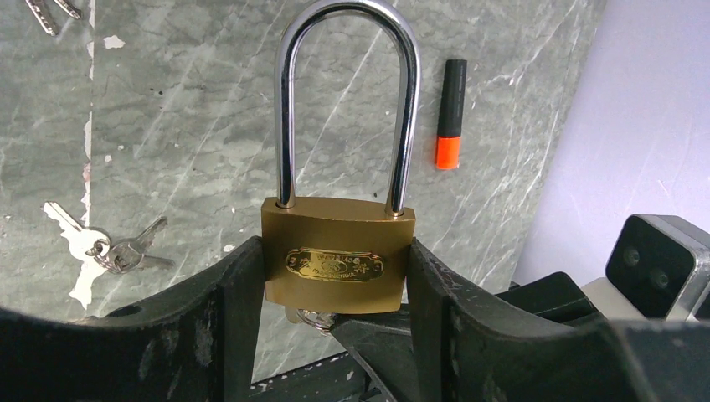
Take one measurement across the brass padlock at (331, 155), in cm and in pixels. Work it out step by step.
True size ~ 4.6 cm
Edges: (277, 153), (409, 158)
Size in pixels = sqrt((409 - 277)**2 + (158 - 153)**2) = 132 px
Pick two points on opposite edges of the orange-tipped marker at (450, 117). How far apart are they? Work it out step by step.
True size ~ 10.6 cm
Edges: (446, 169), (455, 59)
Size in pixels = sqrt((455 - 446)**2 + (169 - 59)**2) = 110 px
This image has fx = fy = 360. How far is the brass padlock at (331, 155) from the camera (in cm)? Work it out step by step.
Depth = focal length * true size / size in pixels = 360 * 4.6 / 132 = 12.5 cm
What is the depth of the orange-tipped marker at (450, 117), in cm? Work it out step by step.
Depth = focal length * true size / size in pixels = 360 * 10.6 / 110 = 34.7 cm
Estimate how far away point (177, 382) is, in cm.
6.7
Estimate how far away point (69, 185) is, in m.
0.189
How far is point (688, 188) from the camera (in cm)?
49.4
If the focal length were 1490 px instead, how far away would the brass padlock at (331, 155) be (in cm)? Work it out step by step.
Depth = focal length * true size / size in pixels = 1490 * 4.6 / 132 = 51.9 cm
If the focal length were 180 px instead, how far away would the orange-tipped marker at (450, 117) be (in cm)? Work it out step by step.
Depth = focal length * true size / size in pixels = 180 * 10.6 / 110 = 17.3 cm
